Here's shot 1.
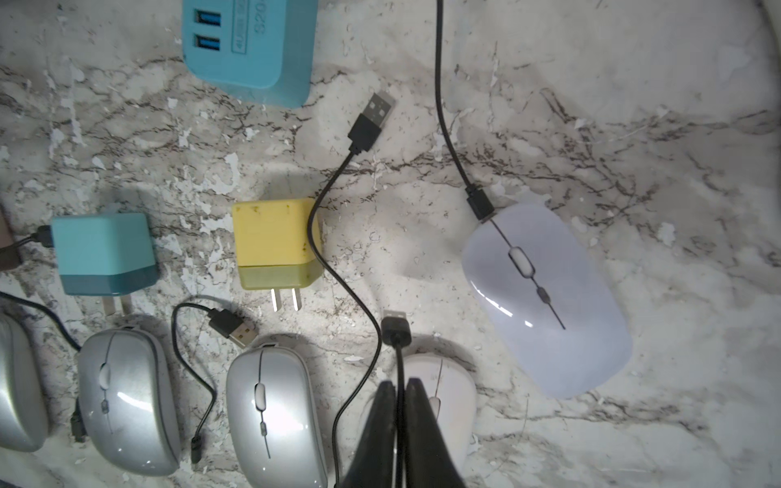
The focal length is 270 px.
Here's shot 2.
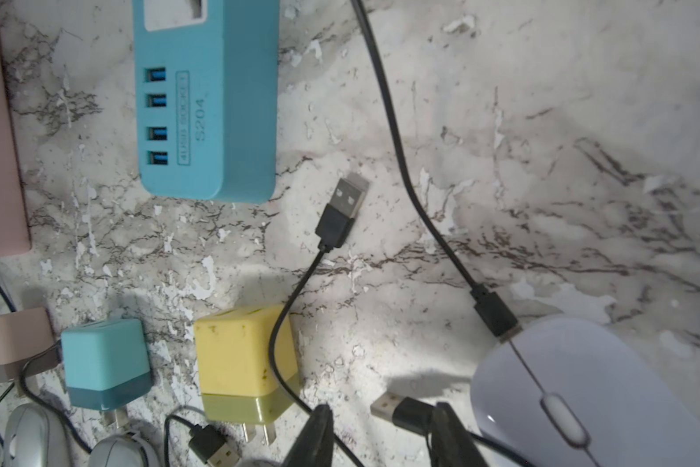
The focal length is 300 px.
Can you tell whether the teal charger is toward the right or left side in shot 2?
left

